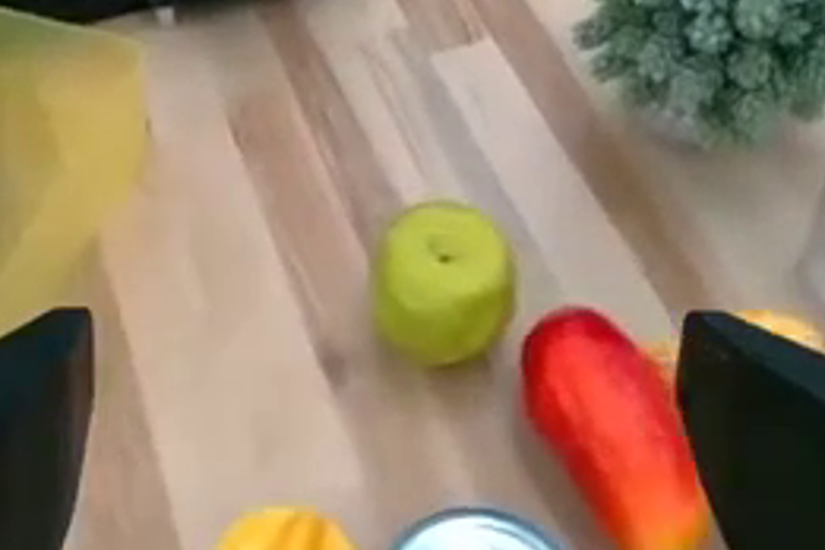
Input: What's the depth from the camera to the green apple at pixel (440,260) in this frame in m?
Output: 0.470
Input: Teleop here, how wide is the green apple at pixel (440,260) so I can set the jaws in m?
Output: 0.063
